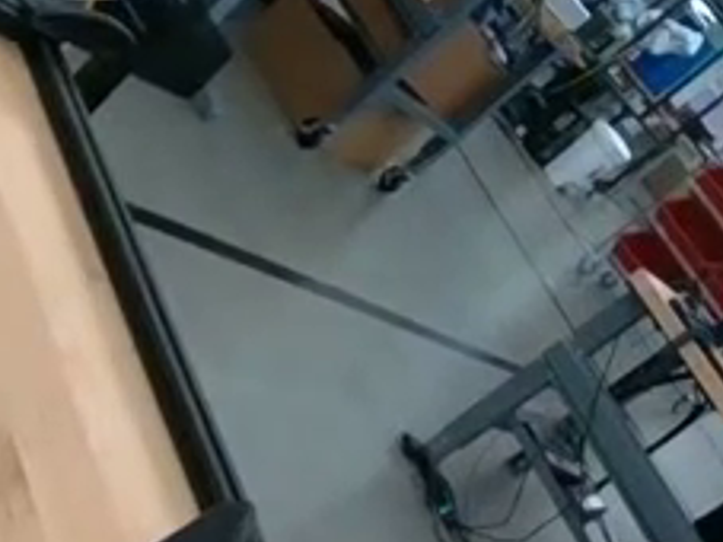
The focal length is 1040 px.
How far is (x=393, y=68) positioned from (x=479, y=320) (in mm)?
1133

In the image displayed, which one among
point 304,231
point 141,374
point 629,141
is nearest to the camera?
point 141,374

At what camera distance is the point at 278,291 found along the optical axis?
2955 millimetres

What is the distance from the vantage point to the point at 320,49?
3.822m

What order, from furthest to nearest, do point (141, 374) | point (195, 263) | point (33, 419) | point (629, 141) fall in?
point (629, 141) → point (195, 263) → point (141, 374) → point (33, 419)

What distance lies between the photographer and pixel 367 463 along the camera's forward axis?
2684 mm

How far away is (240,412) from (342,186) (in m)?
1.744

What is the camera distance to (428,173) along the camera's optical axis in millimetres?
5076

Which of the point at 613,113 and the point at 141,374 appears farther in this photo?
the point at 613,113

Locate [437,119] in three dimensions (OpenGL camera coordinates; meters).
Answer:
(0.292, 0.565, -3.970)

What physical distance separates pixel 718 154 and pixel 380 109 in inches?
61.93

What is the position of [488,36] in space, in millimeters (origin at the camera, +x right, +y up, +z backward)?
(463, 839, -3808)

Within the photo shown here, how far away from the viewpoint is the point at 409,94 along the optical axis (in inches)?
151.99

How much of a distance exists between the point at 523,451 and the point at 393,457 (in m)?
0.431

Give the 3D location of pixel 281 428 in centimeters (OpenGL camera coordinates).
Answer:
(-19.1, -38.2, -247.4)

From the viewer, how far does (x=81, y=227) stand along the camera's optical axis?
65.5cm

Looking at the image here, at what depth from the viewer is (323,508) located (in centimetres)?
237.2

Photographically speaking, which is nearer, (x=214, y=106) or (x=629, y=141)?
(x=214, y=106)

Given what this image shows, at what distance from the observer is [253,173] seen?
336.5 centimetres

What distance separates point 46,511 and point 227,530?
406 mm

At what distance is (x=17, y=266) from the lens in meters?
0.577

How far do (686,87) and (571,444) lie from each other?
2081mm

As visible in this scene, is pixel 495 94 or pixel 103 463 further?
pixel 495 94
